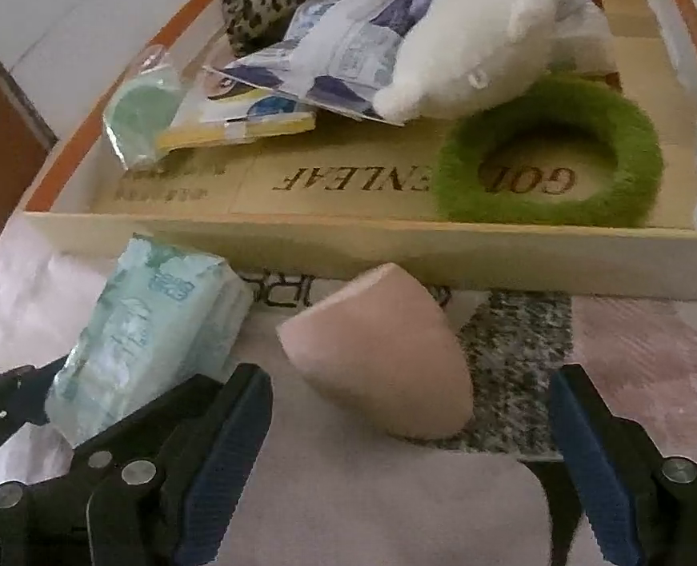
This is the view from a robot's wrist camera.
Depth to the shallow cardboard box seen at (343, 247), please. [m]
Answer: 0.145 meters
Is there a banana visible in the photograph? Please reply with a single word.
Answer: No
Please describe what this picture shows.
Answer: A robotic gripper is positioned over a patterned cloth bearing a pink sponge-like object and a teal plastic-wrapped pack, with a shallow wooden tray of assorted items behind them.
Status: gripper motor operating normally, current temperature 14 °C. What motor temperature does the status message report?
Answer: The reported motor temperature is 14 °C.
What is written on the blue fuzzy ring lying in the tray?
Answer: The fuzzy ring is green, with no visible writing.
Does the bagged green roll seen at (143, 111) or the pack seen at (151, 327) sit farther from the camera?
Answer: the bagged green roll
